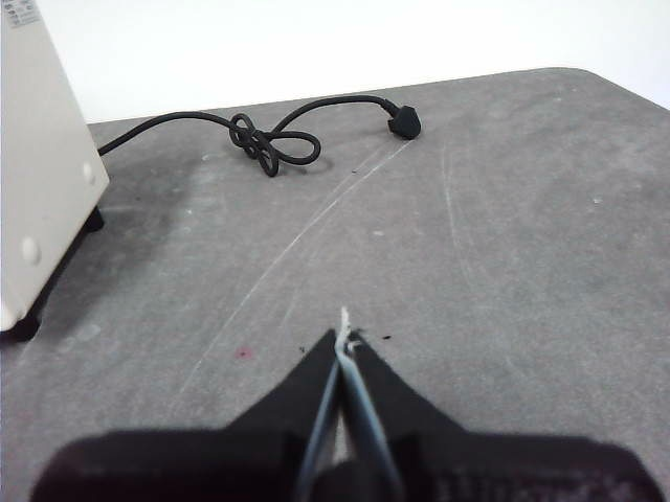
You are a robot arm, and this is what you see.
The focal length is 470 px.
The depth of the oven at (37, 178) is 32.4 centimeters.
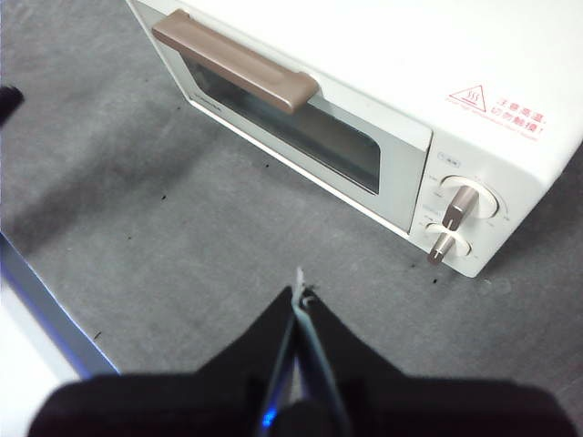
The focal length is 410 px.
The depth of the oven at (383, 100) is 23.3 centimeters.
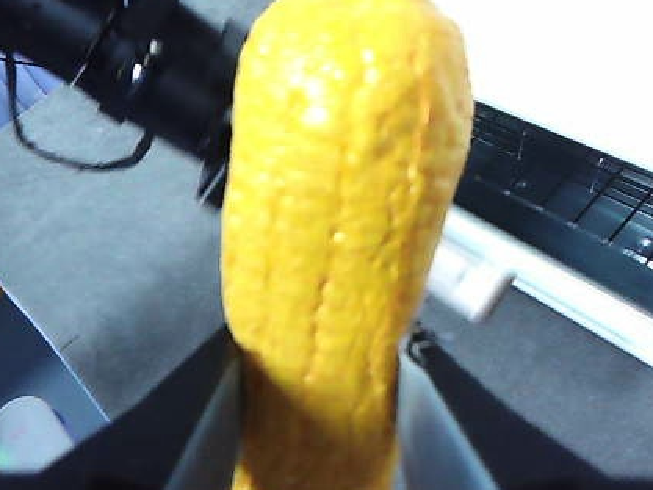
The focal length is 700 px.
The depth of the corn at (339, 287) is 10.9 centimeters.
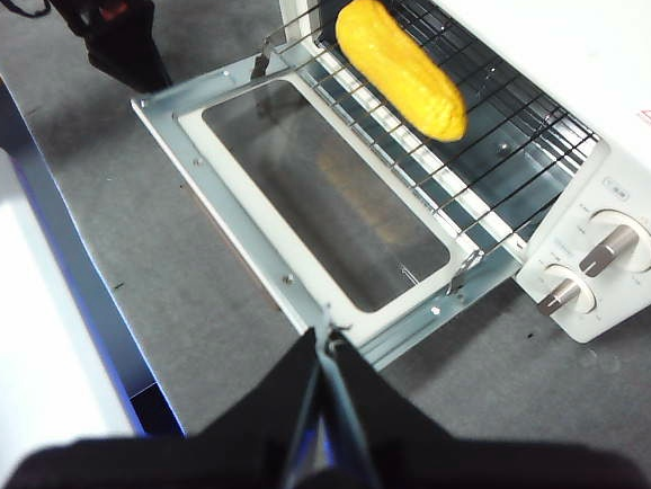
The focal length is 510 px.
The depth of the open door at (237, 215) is 34.6 centimeters.
